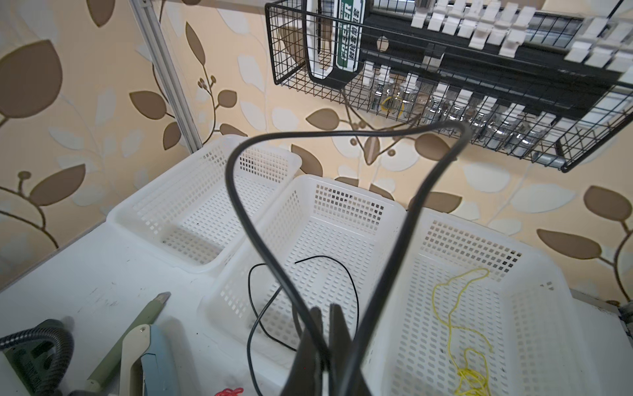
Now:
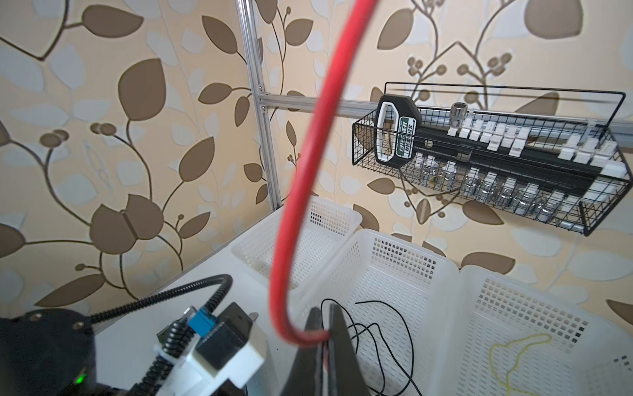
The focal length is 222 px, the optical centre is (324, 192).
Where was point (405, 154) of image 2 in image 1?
[348, 65]
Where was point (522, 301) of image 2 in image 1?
[465, 239]
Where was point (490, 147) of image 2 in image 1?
[472, 43]
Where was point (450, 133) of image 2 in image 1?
[415, 22]
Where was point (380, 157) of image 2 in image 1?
[314, 71]
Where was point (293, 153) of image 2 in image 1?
[204, 75]
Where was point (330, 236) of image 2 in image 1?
[266, 185]
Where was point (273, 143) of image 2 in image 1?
[172, 60]
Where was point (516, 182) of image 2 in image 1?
[496, 103]
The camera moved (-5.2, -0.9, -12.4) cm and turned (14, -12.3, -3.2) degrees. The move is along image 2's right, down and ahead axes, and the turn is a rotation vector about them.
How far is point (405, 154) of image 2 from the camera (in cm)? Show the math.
Same point in image 1: (348, 65)
Lens distortion: small, but non-square pixels can throw off triangulation
Depth ≈ 41.8 cm
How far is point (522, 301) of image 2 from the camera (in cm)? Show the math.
Same point in image 1: (465, 239)
Lens distortion: small, but non-square pixels can throw off triangulation
Depth ≈ 46.9 cm
